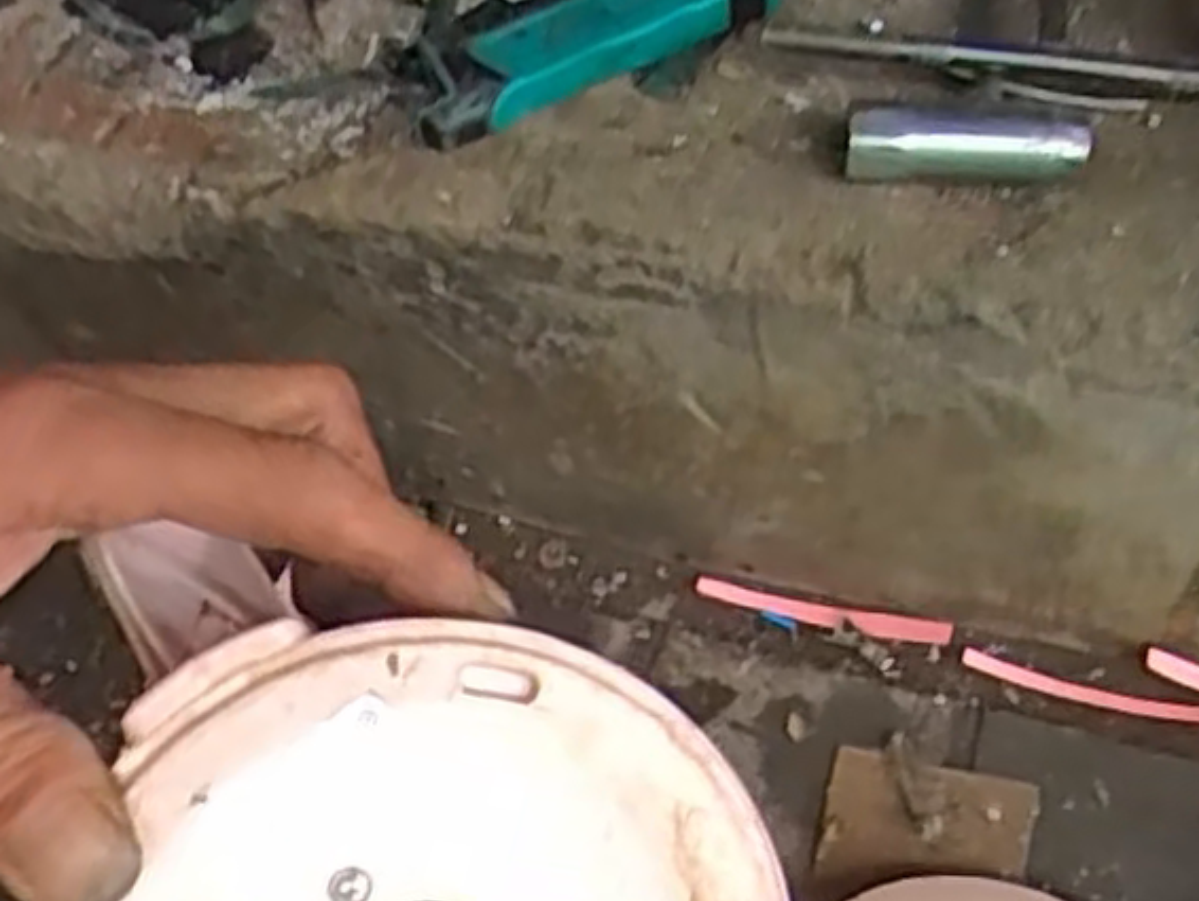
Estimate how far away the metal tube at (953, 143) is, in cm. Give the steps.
Endpoints: (846, 143), (1094, 143)
True span ≈ 7.0 cm
Span in the image = 1094 - 846 = 248 px
Focal length ≈ 1420 px
Depth = focal length × true span / span in the image = 1420 × 7.0 / 248 = 40.1 cm
